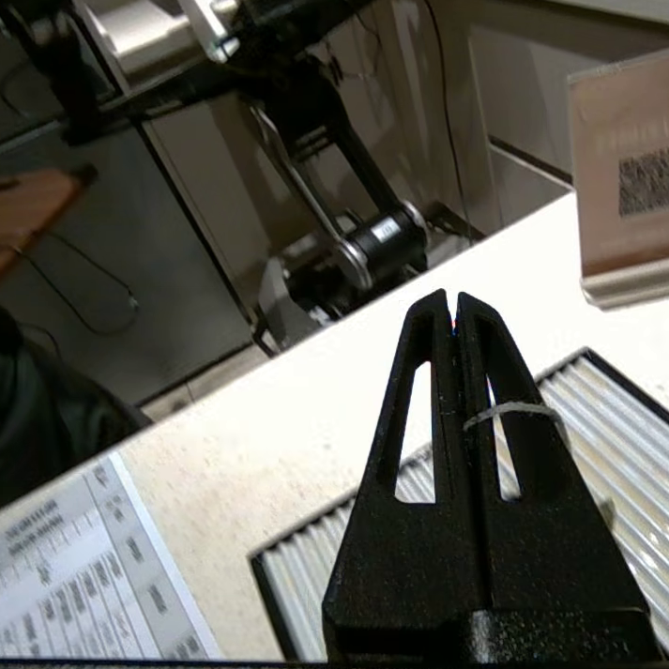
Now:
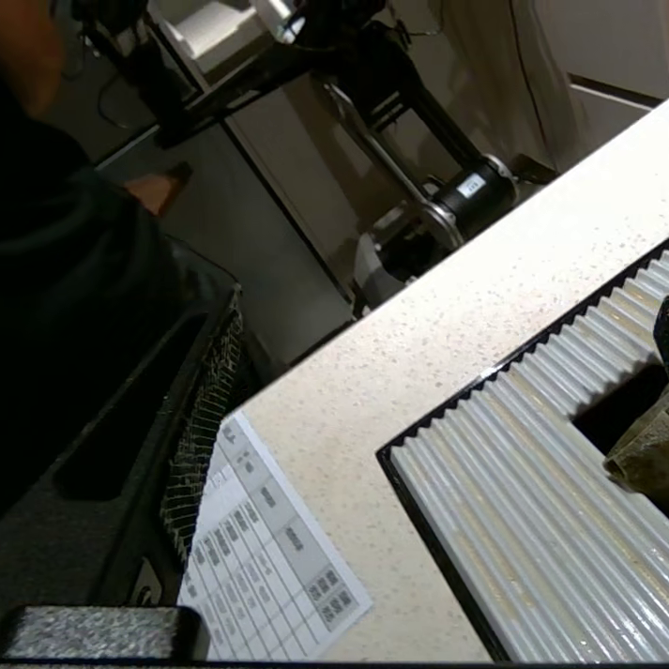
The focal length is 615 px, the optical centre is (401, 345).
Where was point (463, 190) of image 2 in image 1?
[376, 232]
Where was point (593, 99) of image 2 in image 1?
[508, 162]
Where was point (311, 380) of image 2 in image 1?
[197, 426]
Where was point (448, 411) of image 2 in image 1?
[324, 519]
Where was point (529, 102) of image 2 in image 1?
[450, 155]
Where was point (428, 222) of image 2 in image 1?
[339, 257]
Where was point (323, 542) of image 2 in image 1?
[188, 605]
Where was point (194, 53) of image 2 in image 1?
[117, 49]
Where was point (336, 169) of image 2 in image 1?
[253, 189]
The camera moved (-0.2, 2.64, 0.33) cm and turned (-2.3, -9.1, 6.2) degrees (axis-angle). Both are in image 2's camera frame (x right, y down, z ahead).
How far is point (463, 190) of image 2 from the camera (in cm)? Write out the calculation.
Same point in image 1: (376, 232)
Lens distortion: small
With the camera's turn undone = (376, 232) rotated by (2.3, 9.1, -6.2) degrees = (460, 204)
Parallax in y = 204 − 190 = 14 px
Pixels from centre = 204 − 345 = -141 px
Depth = (focal length × move down − pixels from centre × move ahead) ÷ parallax = (615 × 2.64 − (-141) × 0.33) ÷ 14 = (1623.6 − (-46.53)) ÷ 14 = 1670.13 ÷ 14 = 119.3 cm
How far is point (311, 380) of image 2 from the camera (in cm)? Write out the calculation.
Same point in image 1: (197, 426)
Lens distortion: small
With the camera's turn undone = (197, 426) rotated by (2.3, 9.1, -6.2) degrees = (309, 414)
Parallax in y = 414 − 380 = 34 px
Pixels from centre = 414 − 345 = 69 px
Depth = (focal length × move down − pixels from centre × move ahead) ÷ parallax = (615 × 2.64 − 69 × 0.33) ÷ 34 = (1623.6 − 22.77) ÷ 34 = 1600.83 ÷ 34 = 47.1 cm
